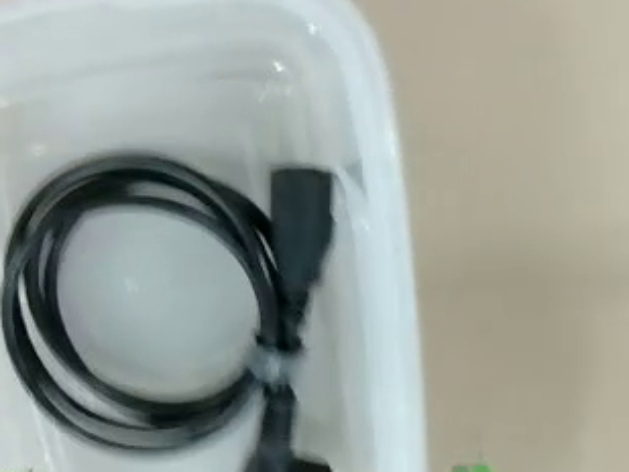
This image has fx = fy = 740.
Can you estimate how far the spot at (564, 383) is from the spot at (589, 25)?
(1) 267 mm
(2) 162 mm
-> 2
What's nearer the camera in this picture, the spot at (564, 383) or the spot at (589, 25)?
(1) the spot at (589, 25)
(2) the spot at (564, 383)
-> 1
Where along the depth axis is the spot at (265, 395), counting from the camera?
(1) 519 mm
(2) 925 mm
(3) 292 mm
-> 3
